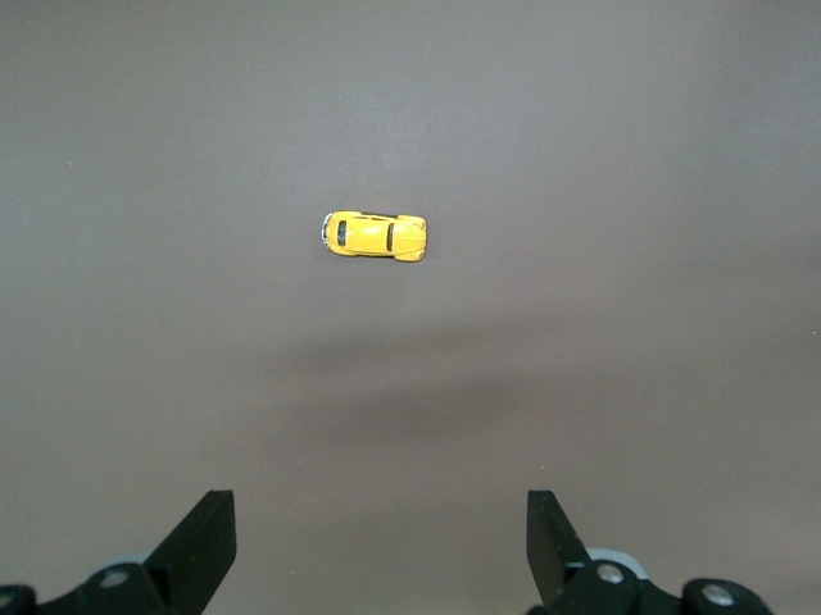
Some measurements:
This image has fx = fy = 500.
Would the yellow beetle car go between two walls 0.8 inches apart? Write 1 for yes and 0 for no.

0

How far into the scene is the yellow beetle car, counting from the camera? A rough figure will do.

20 inches

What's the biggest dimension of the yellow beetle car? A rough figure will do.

4 inches

